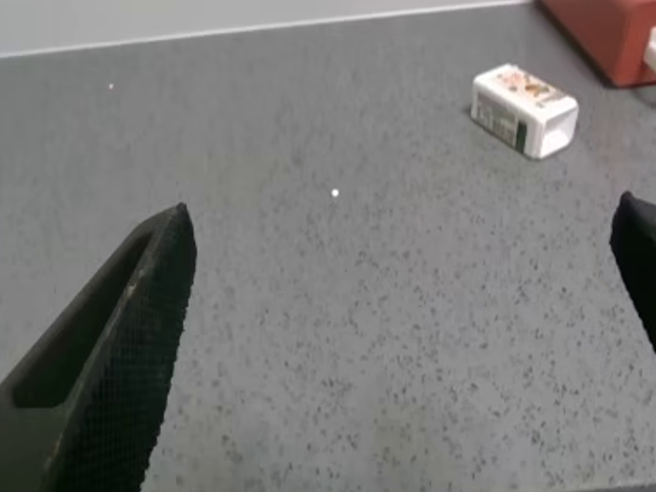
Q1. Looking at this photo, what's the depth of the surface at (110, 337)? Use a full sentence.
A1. The camera is separated from the surface at (110, 337) by 8.7 centimetres.

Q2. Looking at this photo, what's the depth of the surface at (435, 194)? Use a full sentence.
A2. In camera coordinates, the surface at (435, 194) has a depth of 42.0 centimetres.

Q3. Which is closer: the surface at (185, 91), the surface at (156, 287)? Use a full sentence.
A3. Between the surface at (185, 91) and the surface at (156, 287), the one that comes first in depth is the surface at (156, 287).

